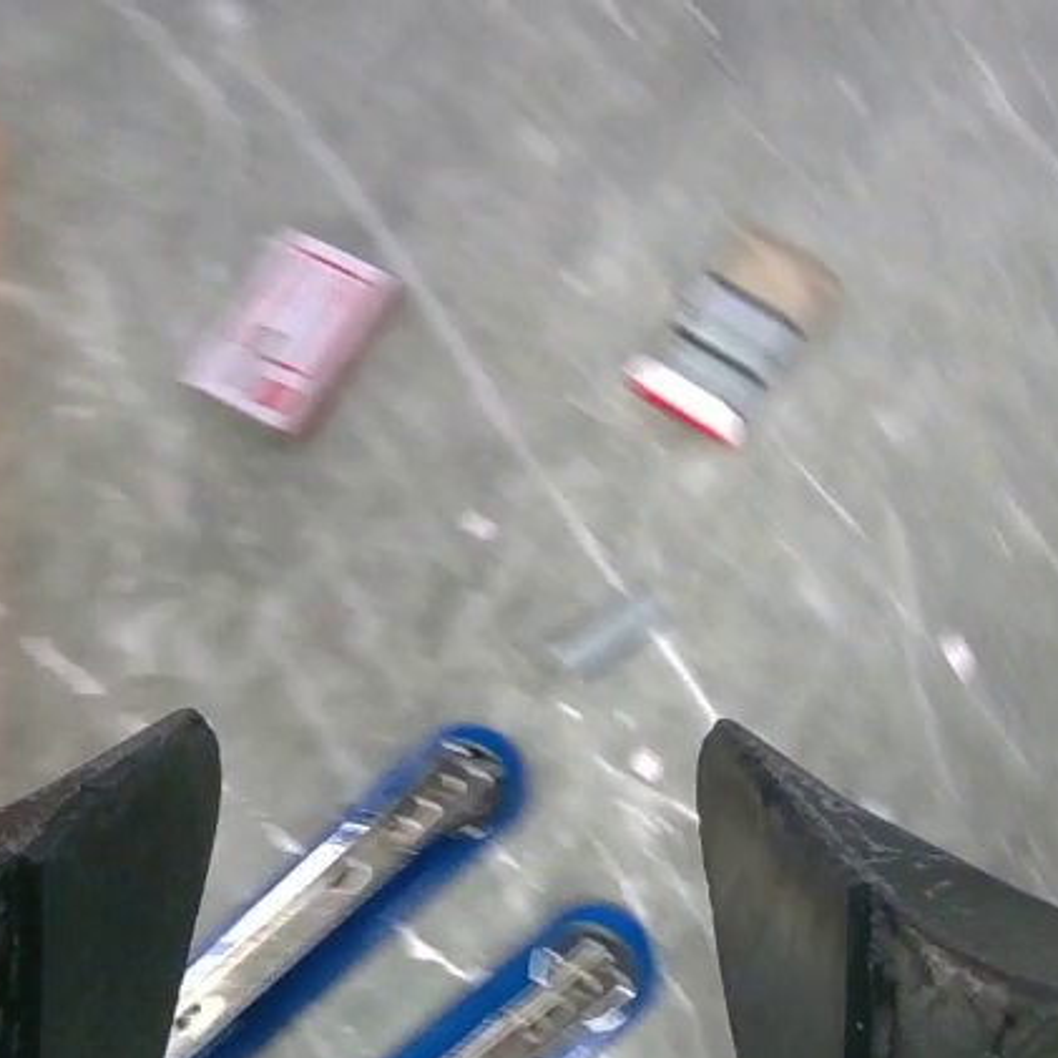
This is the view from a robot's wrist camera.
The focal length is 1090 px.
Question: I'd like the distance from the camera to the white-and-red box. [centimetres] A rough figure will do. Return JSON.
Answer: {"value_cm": 37}

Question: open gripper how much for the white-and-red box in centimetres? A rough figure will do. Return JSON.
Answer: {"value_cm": 4}

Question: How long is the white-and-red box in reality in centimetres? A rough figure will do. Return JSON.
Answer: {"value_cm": 7}

